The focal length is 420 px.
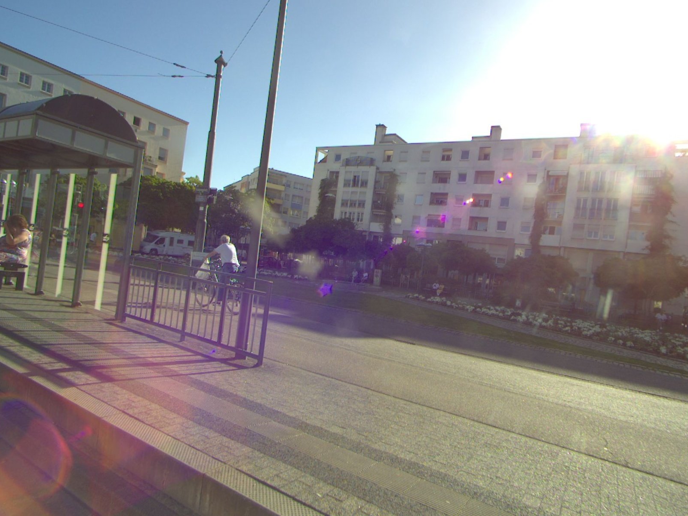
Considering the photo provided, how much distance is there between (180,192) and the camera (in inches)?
1937

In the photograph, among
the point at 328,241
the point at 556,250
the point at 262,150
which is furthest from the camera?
the point at 556,250

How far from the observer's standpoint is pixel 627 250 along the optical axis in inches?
1691

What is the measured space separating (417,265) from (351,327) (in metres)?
24.7

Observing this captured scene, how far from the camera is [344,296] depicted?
60.3ft

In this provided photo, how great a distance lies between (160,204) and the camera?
1851 inches

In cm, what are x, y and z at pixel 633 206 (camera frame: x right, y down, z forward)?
(3118, -535, 4477)

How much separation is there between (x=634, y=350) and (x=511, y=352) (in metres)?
5.25

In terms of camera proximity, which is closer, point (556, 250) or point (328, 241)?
point (328, 241)

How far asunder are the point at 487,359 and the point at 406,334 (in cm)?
248

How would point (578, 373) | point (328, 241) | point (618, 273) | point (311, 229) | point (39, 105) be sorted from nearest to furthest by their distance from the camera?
point (39, 105)
point (578, 373)
point (618, 273)
point (311, 229)
point (328, 241)

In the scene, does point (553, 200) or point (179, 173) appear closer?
point (553, 200)

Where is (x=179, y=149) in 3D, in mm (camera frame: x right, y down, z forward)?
(-22907, -14587, 60791)

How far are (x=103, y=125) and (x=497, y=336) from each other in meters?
10.4

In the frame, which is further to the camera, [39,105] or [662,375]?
[662,375]

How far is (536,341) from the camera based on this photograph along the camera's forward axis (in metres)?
11.8

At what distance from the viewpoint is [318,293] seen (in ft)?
61.2

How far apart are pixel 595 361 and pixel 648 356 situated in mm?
3347

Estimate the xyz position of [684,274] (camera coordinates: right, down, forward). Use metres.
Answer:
(20.86, 1.01, 25.19)

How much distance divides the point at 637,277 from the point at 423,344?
23.7 m

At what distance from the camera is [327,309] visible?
44.2 feet

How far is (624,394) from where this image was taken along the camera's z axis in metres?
6.90

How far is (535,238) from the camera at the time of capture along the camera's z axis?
157 feet
